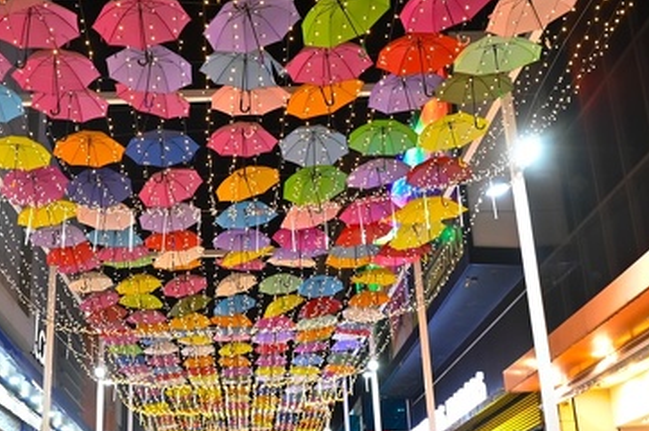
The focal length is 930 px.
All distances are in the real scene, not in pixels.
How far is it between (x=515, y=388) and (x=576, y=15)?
6.20 metres

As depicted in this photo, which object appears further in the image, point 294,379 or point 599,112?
point 294,379

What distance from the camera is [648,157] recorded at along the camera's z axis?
1258 centimetres

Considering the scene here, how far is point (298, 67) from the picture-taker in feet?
31.0

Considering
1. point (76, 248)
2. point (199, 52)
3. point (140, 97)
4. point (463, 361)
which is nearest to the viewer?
point (140, 97)

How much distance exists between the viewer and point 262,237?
14.5 metres

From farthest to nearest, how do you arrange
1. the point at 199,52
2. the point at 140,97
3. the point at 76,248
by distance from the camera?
the point at 199,52, the point at 76,248, the point at 140,97

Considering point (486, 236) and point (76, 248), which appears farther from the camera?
point (486, 236)

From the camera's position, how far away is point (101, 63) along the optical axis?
1621 cm

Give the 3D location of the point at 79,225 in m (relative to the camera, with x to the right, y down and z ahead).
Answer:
(-3.62, 0.15, 13.42)

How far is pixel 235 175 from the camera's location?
1219 centimetres

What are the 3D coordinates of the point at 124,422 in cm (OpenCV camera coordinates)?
(-851, 880, 3877)

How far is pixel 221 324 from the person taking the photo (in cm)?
1870

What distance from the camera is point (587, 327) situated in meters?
12.9

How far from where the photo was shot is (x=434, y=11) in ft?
29.0

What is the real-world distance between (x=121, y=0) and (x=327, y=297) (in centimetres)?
1052

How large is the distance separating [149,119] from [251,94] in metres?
7.87

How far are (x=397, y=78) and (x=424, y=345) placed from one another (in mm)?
7131

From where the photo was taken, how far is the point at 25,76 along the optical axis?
370 inches

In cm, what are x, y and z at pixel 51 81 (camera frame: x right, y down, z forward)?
(-283, -138, 937)

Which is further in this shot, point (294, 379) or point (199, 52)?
point (294, 379)

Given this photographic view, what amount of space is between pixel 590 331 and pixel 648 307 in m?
1.77

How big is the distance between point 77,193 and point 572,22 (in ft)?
26.3
